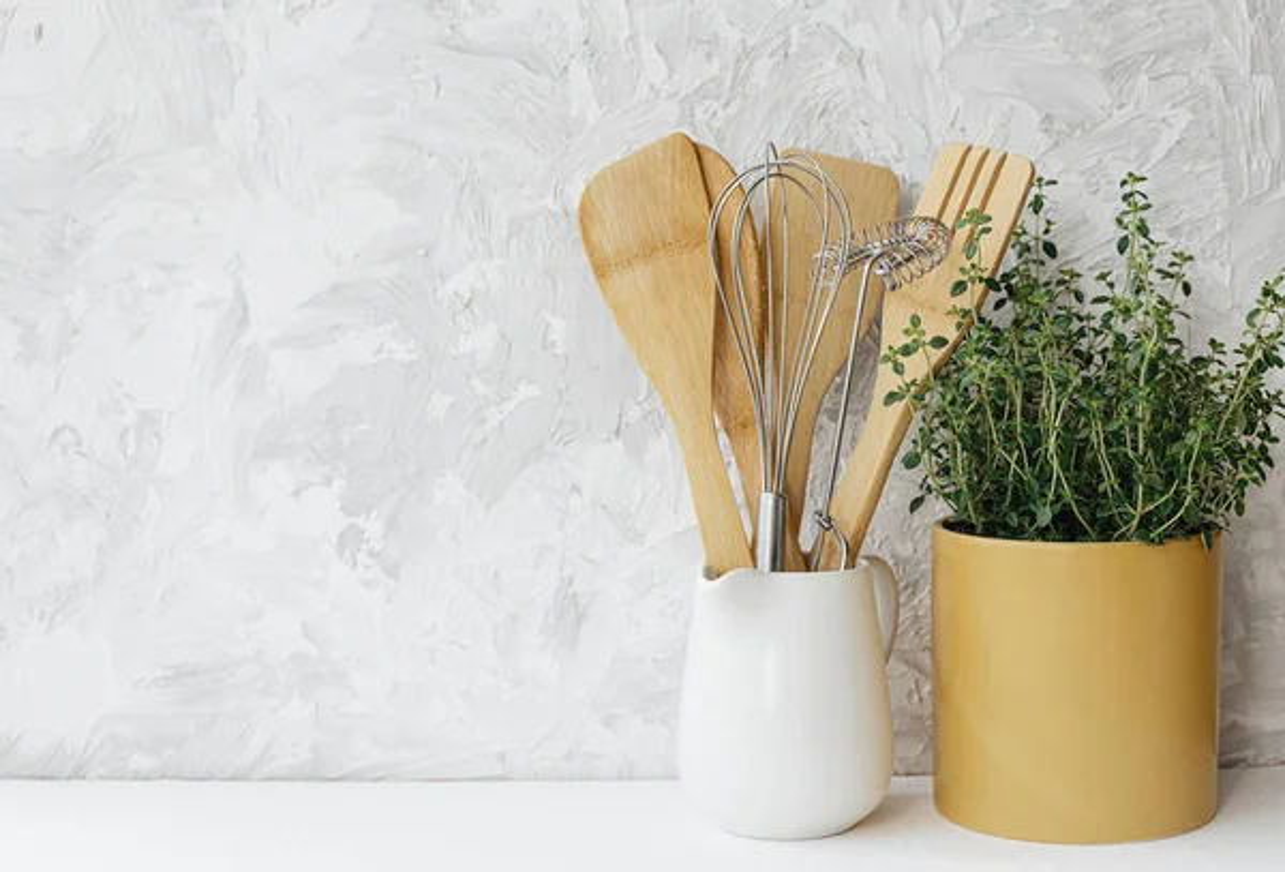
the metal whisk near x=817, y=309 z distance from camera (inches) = 40.0
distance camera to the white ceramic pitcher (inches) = 37.1
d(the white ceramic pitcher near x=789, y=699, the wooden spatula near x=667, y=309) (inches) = 7.6
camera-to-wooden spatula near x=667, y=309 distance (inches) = 39.4
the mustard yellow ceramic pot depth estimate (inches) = 36.8
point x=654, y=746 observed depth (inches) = 41.5
